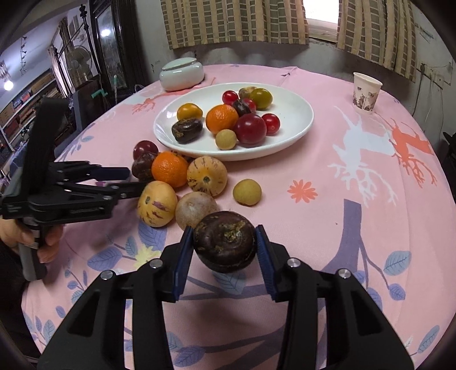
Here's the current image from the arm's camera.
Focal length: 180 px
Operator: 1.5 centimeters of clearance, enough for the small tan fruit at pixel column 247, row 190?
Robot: no
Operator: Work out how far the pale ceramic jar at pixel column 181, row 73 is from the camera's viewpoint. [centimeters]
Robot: The pale ceramic jar at pixel column 181, row 73 sits about 40.7 centimeters away.
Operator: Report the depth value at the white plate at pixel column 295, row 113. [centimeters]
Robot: Approximately 26.1 centimeters.
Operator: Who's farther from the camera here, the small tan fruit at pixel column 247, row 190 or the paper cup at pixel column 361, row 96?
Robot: The paper cup sits farther back.
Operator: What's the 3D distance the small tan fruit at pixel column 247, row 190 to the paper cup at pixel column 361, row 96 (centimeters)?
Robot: It's about 34.4 centimeters.
